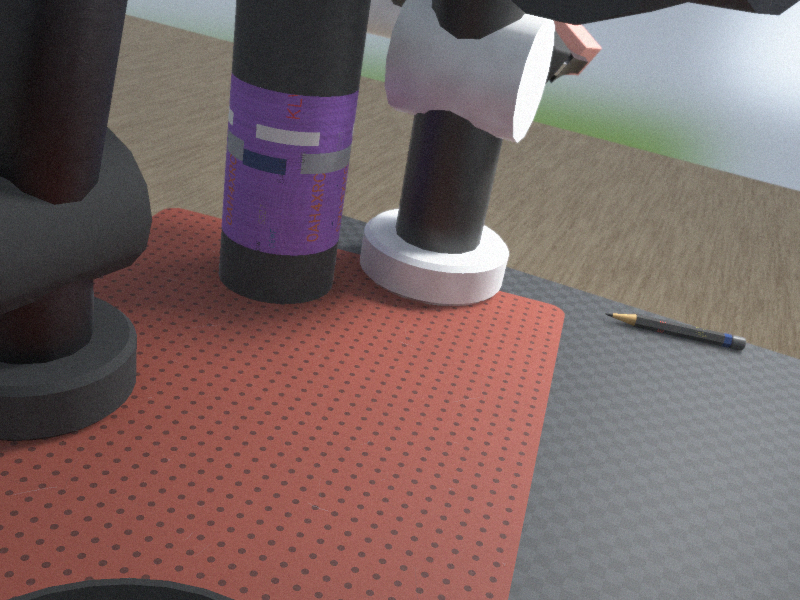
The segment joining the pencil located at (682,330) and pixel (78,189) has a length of 46.7 cm.
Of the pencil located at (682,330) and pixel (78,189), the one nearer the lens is pixel (78,189).
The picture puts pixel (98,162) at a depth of 41.9 cm.
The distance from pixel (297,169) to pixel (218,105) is 392.3 cm.
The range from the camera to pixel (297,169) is 57.0 cm.
